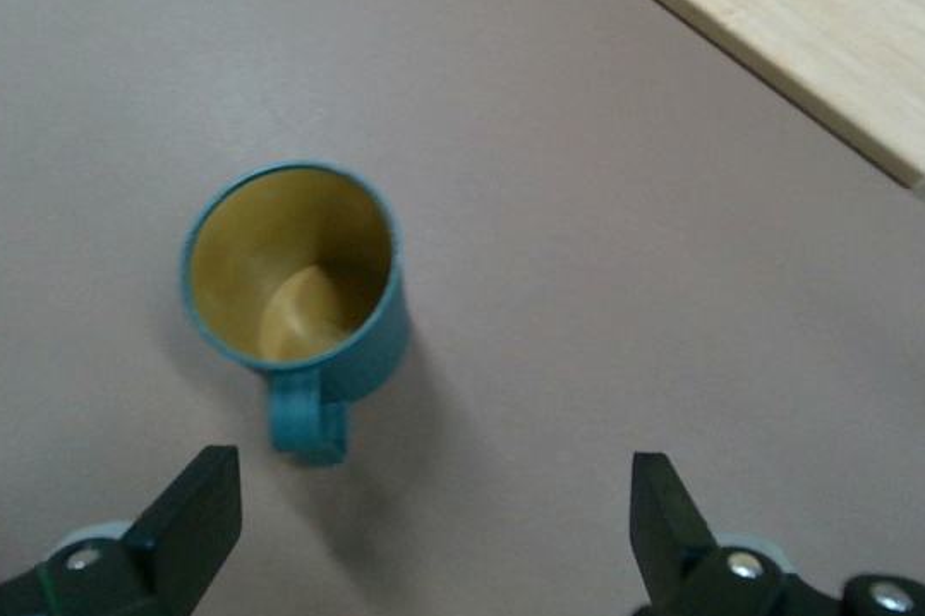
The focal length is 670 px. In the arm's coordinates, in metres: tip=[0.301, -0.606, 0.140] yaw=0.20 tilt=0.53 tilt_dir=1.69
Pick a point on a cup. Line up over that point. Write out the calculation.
Cup: at (292, 290)
Spot straight below the gripper: (445, 516)
Offset right in the picture: about -0.078 m
Offset up in the picture: about 0.108 m
Picture right, in the arm's axes = (cos(yaw), sin(yaw)) = (cos(0.20), sin(0.20)) = (0.980, 0.199)
Picture up, in the arm's axes = (-sin(yaw), cos(yaw)) = (-0.199, 0.980)
Move = offset right * picture right + offset up * picture up = -0.078 * (0.980, 0.199) + 0.108 * (-0.199, 0.980) = (-0.098, 0.090) m
New position = tip + move = (0.301, -0.606) + (-0.098, 0.090) = (0.203, -0.516) m
Distance to move = sqrt((-0.098)^2 + 0.090^2) = 0.133 m
Lined up to begin with (within 0.02 m)? 0.133 >= 0.02, so no
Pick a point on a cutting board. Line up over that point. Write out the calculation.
Cutting board: at (876, 14)
Spot straight below the gripper: (445, 516)
Offset right in the picture: about 0.268 m
Offset up in the picture: about 0.283 m
Picture right, in the arm's axes = (cos(yaw), sin(yaw)) = (cos(0.20), sin(0.20)) = (0.980, 0.199)
Picture up, in the arm's axes = (-sin(yaw), cos(yaw)) = (-0.199, 0.980)
Move = offset right * picture right + offset up * picture up = 0.268 * (0.980, 0.199) + 0.283 * (-0.199, 0.980) = (0.206, 0.331) m
New position = tip + move = (0.301, -0.606) + (0.206, 0.331) = (0.507, -0.275) m
Distance to move = sqrt(0.206^2 + 0.331^2) = 0.390 m
Lined up to begin with (within 0.02 m)? 0.390 >= 0.02, so no
